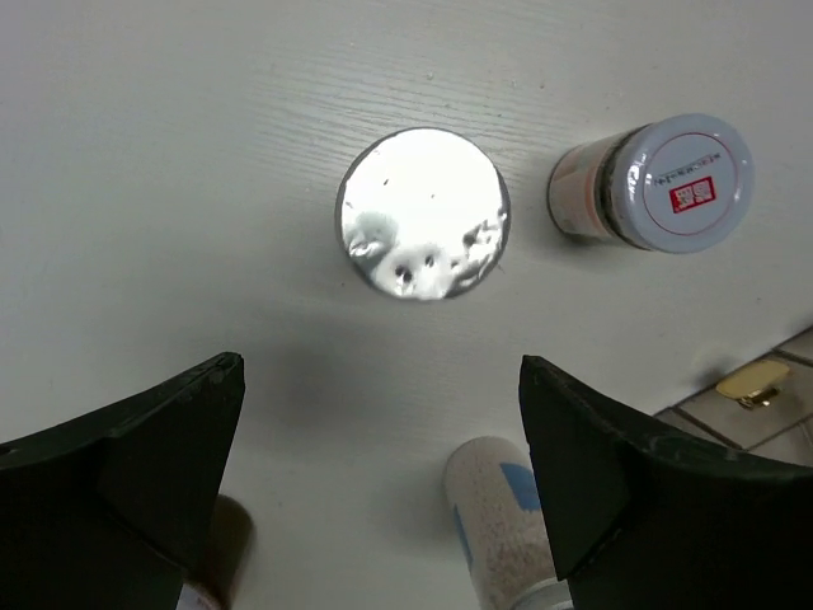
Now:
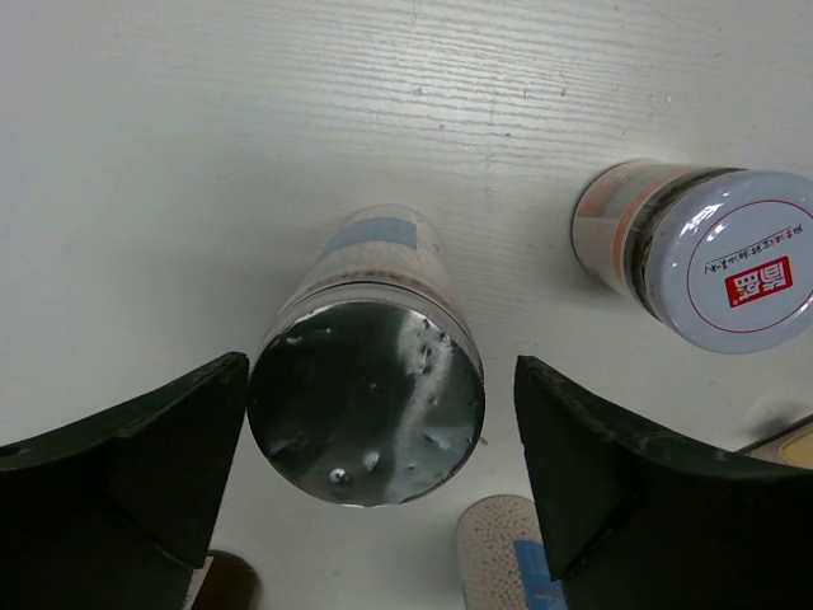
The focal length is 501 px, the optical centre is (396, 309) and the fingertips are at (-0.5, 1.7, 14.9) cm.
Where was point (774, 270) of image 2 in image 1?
[702, 186]
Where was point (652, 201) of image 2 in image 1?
[614, 144]
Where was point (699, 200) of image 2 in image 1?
[646, 134]
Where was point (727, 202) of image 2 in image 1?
[663, 136]
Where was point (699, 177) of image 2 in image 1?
[643, 127]
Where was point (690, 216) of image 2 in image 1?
[640, 148]
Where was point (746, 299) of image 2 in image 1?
[685, 207]
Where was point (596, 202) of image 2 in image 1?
[569, 165]
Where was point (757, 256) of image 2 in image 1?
[690, 174]
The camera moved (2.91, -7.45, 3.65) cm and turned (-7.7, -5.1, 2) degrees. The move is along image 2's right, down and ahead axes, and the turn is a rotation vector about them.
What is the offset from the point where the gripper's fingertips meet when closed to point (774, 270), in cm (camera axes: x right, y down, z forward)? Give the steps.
Same point in image 1: (702, 186)
Lens distortion: small
With the camera's turn undone = (702, 186) rotated by (7.7, 5.1, -2) degrees = (777, 88)
Shift in y = 88 - 270 = -182 px
Pixels from centre = 88 - 309 = -221 px
Depth = (focal length × move down - pixels from centre × move ahead) / shift = (501 × (-7.45) - (-221) × 3.65) / (-182) = (-3732.45 - (-806.65)) / (-182) = -2925.8 / (-182) = 16.1 cm
Right of the camera = (x - centre x) × depth / focal length = (774 - 396) × 16.1 / 501 = 12.1 cm
Down from the camera = (y - centre y) × depth / focal length = (270 - 309) × 16.1 / 501 = -1.3 cm
Offset = (right, down, depth) - fingertips = (12.1, -1.3, 16.1) - (-0.5, 1.7, 14.9) = (12.6, -3.0, 1.2) cm
Would closing now pinch that exact spot? no
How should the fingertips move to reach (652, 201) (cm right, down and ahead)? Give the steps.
Same point in image 1: (614, 144)
Lens distortion: small
With the camera's turn undone = (614, 144) rotated by (7.7, 5.1, -2) degrees = (676, 46)
Shift in y = 46 - 201 = -155 px
Pixels from centre = 46 - 309 = -263 px
Depth = (focal length × move down - pixels from centre × move ahead) / shift = (501 × (-7.45) - (-263) × 3.65) / (-155) = (-3732.45 - (-959.95)) / (-155) = -2772.5 / (-155) = 17.9 cm
Right of the camera = (x - centre x) × depth / focal length = (652 - 396) × 17.9 / 501 = 9.1 cm
Down from the camera = (y - centre y) × depth / focal length = (201 - 309) × 17.9 / 501 = -3.9 cm
Offset = (right, down, depth) - fingertips = (9.1, -3.9, 17.9) - (-0.5, 1.7, 14.9) = (9.6, -5.6, 3.0) cm
Would closing now pinch that exact spot? no
